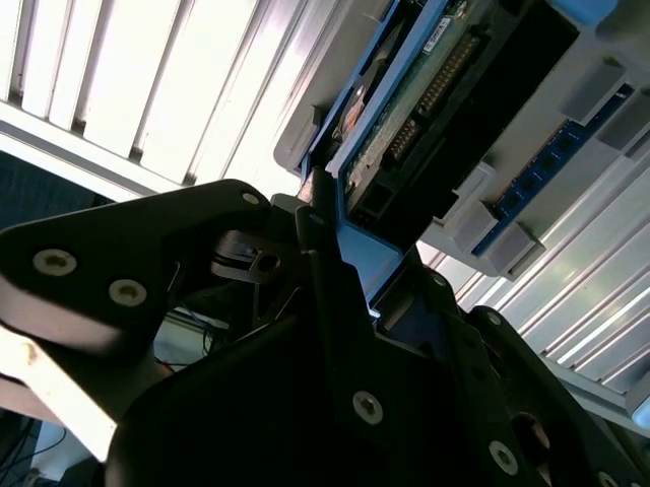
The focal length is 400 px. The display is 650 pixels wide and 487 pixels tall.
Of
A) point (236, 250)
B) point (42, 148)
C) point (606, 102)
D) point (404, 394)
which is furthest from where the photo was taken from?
point (42, 148)

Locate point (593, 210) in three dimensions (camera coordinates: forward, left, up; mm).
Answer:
(300, -203, 22)

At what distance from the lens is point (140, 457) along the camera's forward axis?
52mm

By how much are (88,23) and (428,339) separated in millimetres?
264

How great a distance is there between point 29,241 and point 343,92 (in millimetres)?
193

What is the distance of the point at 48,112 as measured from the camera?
0.874 ft

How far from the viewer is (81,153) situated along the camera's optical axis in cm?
28.0

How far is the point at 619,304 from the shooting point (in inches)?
13.74

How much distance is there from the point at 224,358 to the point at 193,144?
0.235m

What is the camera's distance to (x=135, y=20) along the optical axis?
23.7cm

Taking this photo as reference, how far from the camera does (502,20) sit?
0.095 m

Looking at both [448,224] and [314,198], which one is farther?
[448,224]

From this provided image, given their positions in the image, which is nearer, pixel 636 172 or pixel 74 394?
pixel 74 394

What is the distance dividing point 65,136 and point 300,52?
0.171 metres

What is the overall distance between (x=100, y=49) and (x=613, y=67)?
30.8 cm

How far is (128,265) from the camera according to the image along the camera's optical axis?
7.6 centimetres

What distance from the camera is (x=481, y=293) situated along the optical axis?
1.123 ft

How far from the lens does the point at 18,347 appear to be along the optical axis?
0.067m

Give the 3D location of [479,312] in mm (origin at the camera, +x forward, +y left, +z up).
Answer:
(123, -48, -22)

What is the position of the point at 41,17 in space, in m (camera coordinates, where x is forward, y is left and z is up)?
(0.236, 0.167, 0.132)

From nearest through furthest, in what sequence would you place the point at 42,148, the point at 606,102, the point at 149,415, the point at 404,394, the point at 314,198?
the point at 149,415
the point at 404,394
the point at 314,198
the point at 606,102
the point at 42,148

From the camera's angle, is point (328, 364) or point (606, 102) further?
point (606, 102)
